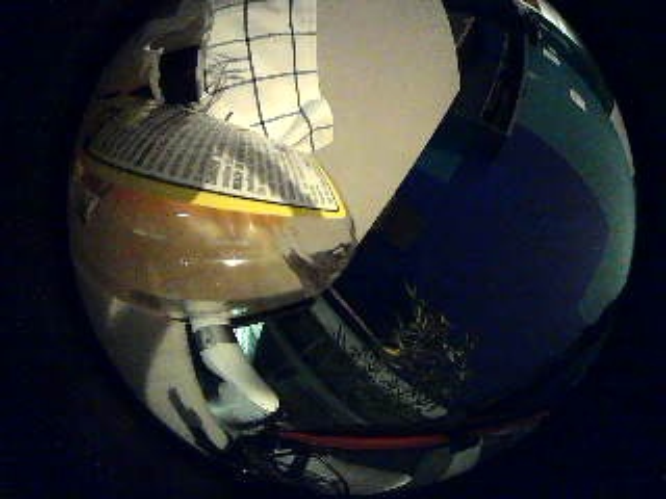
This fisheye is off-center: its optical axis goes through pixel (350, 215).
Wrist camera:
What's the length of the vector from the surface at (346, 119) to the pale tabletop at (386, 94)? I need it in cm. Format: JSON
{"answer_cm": 11.8}
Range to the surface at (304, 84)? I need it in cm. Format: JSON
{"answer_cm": 17.2}
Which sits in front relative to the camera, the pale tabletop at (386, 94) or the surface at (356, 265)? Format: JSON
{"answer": "pale tabletop at (386, 94)"}
